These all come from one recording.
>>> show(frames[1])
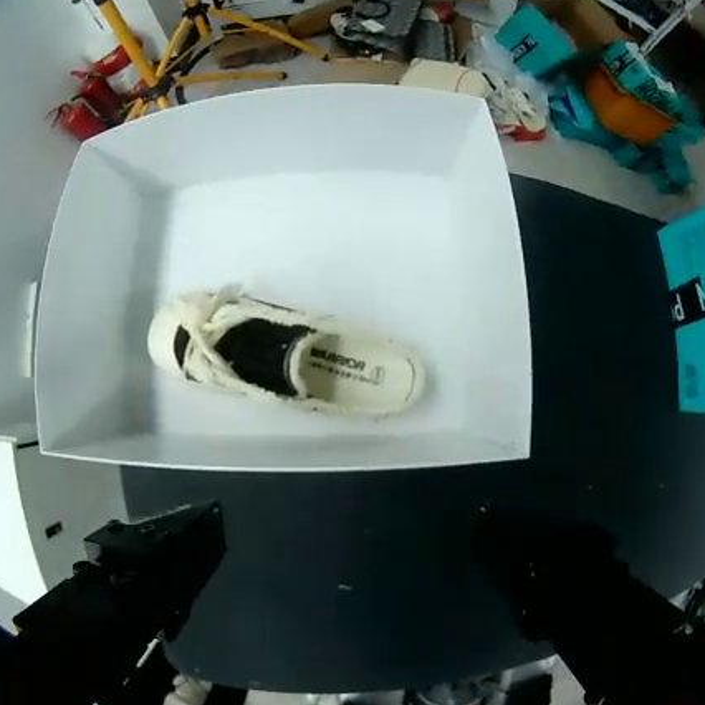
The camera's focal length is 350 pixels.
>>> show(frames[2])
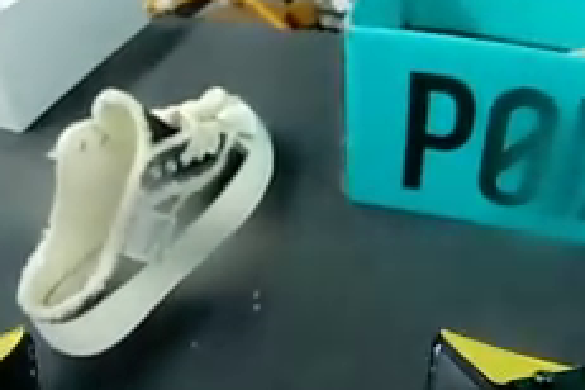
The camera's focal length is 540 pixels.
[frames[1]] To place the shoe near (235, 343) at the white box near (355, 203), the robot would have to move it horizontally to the right in the image.
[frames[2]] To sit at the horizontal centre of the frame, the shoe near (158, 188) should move right.
